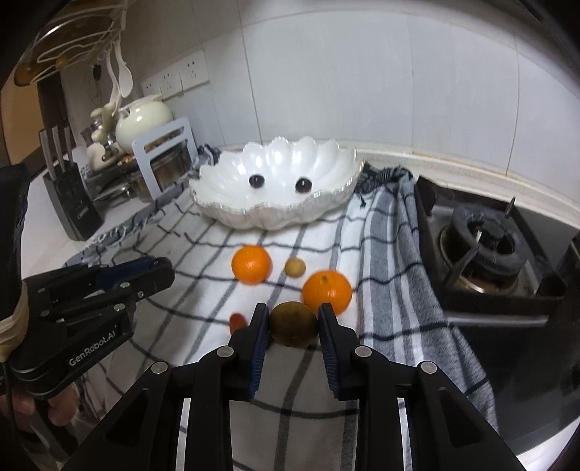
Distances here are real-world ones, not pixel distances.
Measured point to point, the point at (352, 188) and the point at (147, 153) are 41.8 centimetres apart.
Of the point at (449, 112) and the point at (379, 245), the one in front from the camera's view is the point at (379, 245).
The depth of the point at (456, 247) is 20.7 centimetres.
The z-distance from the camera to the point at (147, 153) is 37.1 centimetres.
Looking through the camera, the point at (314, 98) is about 38.0 centimetres away.
